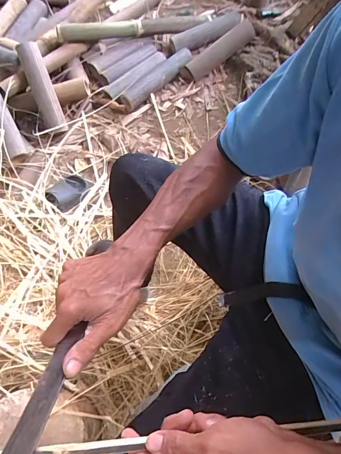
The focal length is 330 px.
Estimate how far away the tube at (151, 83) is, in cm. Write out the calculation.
Edges: (124, 104), (190, 53)
Real size ≈ 34.9 cm
Size in the image = √((190 − 124)² + (104 − 53)²) = 83 px
Depth = focal length × real size ÷ size in the image = 330 × 34.9 ÷ 83 = 138.8 cm
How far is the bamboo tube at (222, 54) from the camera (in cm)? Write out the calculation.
Edges: (183, 78), (253, 25)
Real size ≈ 37.3 cm
Size in the image = √((253 − 183)² + (78 − 25)²) = 88 px
Depth = focal length × real size ÷ size in the image = 330 × 37.3 ÷ 88 = 139.9 cm
